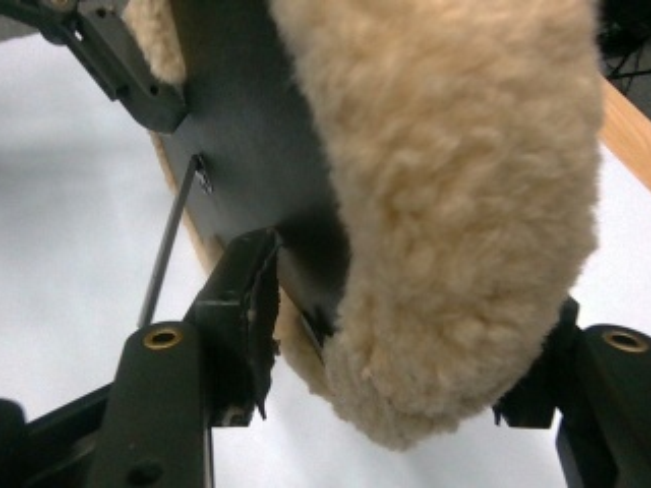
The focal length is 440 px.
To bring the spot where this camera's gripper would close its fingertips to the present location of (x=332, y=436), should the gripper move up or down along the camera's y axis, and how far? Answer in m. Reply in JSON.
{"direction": "down", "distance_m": 0.105}

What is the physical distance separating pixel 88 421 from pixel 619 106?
0.519m

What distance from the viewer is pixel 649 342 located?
67 millimetres

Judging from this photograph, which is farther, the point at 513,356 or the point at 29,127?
the point at 29,127

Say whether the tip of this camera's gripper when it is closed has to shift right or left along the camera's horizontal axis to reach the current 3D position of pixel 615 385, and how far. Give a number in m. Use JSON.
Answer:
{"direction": "right", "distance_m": 0.031}

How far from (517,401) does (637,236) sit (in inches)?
13.27

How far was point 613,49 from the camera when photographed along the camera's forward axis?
57.98 inches

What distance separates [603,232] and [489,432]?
0.183 meters

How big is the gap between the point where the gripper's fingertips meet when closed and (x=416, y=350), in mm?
48

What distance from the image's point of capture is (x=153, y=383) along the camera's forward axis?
60mm

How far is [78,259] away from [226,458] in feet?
0.532

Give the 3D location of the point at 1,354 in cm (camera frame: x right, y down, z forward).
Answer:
(-19.3, 6.6, 26.0)

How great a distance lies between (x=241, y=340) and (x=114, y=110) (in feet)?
1.128

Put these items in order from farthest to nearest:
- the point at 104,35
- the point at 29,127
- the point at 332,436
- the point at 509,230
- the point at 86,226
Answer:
the point at 29,127 → the point at 86,226 → the point at 332,436 → the point at 104,35 → the point at 509,230

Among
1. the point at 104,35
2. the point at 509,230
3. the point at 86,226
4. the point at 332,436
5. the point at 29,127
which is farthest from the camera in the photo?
the point at 29,127

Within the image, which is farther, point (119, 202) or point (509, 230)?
point (119, 202)

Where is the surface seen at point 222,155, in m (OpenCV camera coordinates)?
(-0.036, -0.031, 0.156)

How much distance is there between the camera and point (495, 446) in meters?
0.262

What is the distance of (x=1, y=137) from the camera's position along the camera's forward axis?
0.332 meters

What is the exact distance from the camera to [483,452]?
0.260 m

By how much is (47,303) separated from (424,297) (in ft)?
0.945

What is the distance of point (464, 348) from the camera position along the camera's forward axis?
62 mm

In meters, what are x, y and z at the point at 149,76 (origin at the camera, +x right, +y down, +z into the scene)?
(-0.062, -0.060, 0.155)

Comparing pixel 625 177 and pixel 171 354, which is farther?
pixel 625 177

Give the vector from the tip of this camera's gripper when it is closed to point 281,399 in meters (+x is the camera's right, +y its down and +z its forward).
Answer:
(-0.034, 0.086, 0.151)

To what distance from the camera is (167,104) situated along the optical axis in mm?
157

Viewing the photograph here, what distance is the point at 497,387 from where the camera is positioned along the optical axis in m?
0.068
